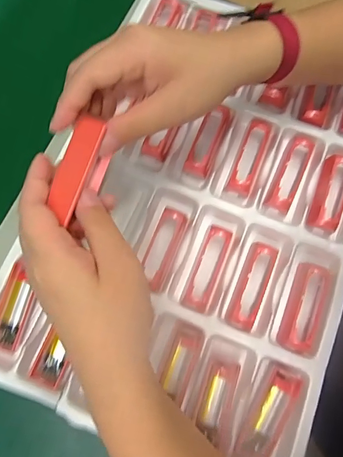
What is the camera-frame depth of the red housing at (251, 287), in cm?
37.0
